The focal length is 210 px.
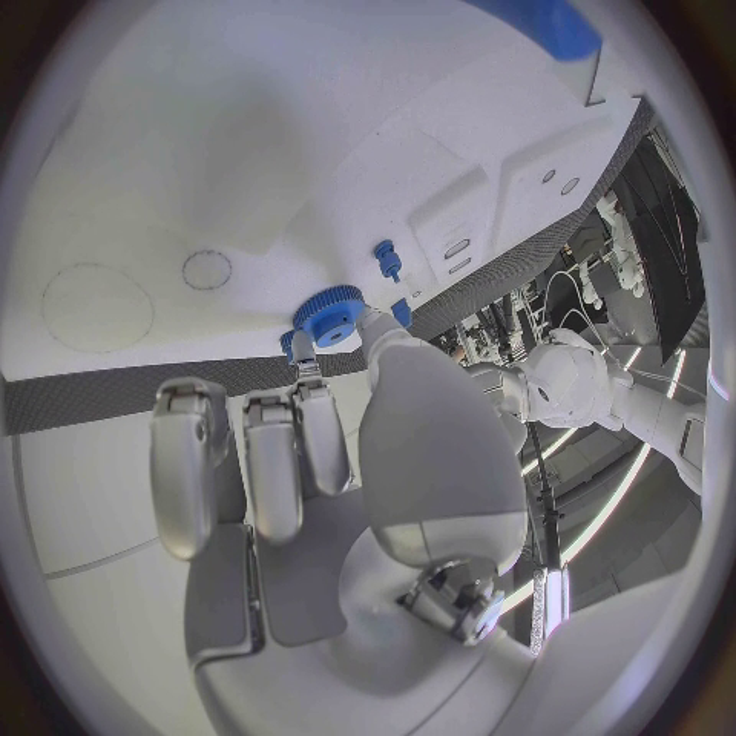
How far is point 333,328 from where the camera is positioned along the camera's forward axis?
0.508 ft

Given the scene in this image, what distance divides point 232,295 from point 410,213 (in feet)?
0.348

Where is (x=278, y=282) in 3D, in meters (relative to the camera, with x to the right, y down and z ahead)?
(-0.048, -0.040, 0.111)

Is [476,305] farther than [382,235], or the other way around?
[476,305]

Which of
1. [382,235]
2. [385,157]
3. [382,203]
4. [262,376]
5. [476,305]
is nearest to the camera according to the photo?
[385,157]

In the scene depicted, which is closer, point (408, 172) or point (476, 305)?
point (408, 172)

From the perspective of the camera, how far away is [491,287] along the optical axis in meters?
0.359

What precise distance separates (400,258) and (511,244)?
0.161m

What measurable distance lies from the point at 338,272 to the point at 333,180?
6.1 centimetres

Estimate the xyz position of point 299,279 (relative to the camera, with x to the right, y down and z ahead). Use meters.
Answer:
(-0.037, -0.043, 0.118)

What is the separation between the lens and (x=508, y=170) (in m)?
0.084

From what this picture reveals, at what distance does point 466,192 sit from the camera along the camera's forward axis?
3.70 inches

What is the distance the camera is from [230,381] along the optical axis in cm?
22.3

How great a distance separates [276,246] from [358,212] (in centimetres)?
4.1

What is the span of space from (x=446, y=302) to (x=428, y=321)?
0.066m

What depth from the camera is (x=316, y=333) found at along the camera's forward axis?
15.8cm

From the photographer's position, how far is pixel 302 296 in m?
0.136

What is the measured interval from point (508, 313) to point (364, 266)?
2.380ft

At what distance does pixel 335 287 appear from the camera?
14.4cm

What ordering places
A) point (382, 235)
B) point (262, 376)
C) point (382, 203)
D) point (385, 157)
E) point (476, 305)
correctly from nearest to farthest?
point (385, 157) → point (382, 203) → point (382, 235) → point (262, 376) → point (476, 305)

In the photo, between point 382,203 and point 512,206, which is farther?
point 512,206

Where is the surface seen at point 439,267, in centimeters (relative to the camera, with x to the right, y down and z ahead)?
(6.9, -7.1, 16.8)

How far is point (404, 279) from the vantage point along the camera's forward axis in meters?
0.182
